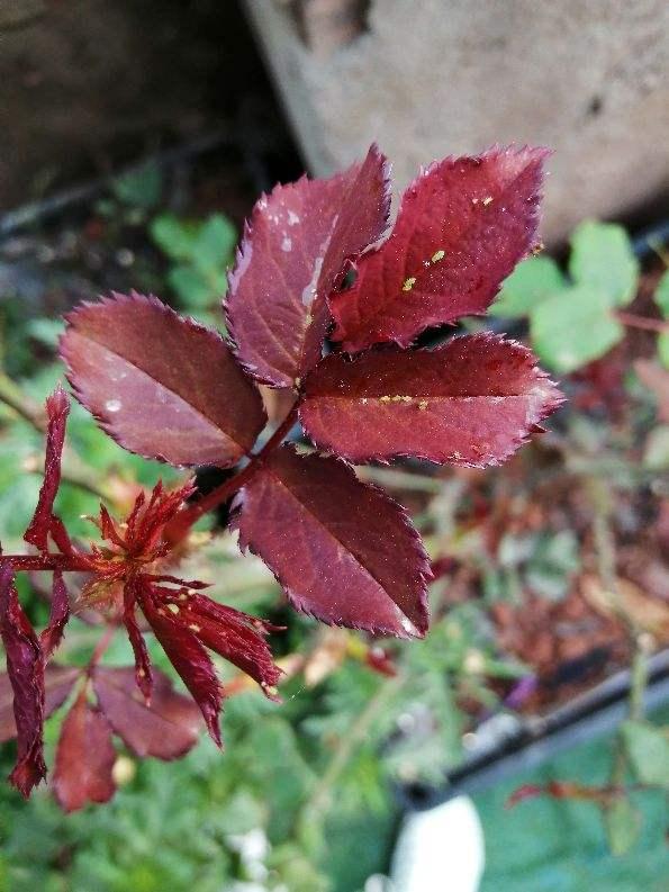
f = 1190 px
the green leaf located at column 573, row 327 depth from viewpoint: 301 millimeters
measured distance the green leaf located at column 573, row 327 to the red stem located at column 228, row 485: 159 millimeters
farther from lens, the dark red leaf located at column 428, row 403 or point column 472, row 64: point column 472, row 64
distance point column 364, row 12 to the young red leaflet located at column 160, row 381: 179 millimeters
